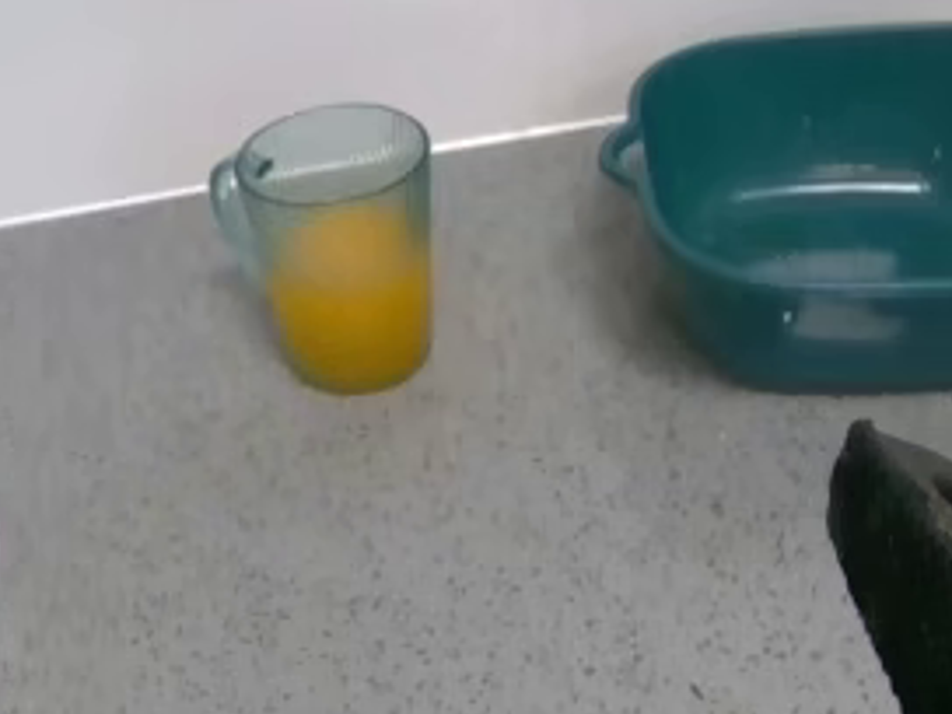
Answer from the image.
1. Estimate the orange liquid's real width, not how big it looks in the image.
7 centimeters
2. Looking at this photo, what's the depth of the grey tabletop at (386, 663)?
43 centimeters
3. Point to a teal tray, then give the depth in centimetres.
(904, 204), 57 centimeters
